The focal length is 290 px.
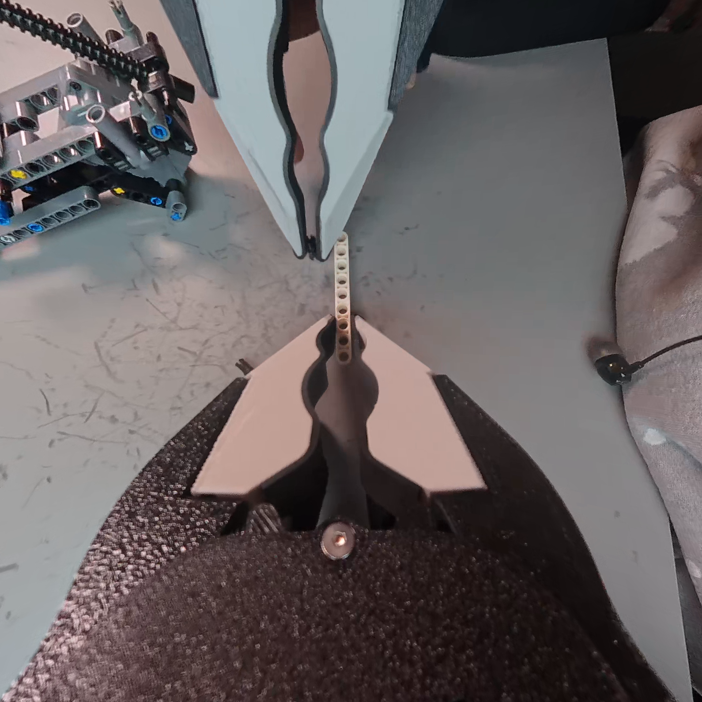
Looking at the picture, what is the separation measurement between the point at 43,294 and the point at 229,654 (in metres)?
0.20

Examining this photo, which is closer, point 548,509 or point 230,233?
point 548,509

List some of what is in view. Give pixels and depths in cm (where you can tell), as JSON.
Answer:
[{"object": "black cord", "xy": [610, 370]}, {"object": "pale cloth", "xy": [664, 304], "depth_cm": 12.8}, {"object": "scratched table", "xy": [133, 342], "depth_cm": 15.4}]

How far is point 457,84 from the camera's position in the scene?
0.18m

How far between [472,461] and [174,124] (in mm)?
182

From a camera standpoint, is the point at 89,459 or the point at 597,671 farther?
the point at 89,459

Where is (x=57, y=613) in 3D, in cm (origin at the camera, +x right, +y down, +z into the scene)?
(-12.9, 11.5, 12.9)

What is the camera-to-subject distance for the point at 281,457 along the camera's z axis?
0.07 m

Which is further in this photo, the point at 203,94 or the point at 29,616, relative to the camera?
the point at 203,94

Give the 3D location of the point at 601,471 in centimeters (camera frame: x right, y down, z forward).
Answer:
(11.9, 5.7, 14.0)

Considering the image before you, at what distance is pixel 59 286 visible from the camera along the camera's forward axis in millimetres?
160

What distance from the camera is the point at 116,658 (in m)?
0.04

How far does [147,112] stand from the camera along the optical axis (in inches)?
4.50

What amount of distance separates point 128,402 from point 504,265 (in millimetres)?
209

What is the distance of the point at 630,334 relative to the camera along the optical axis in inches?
5.50

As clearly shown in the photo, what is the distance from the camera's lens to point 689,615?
0.438 feet

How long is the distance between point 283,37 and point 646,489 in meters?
0.24

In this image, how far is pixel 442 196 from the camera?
0.17 metres
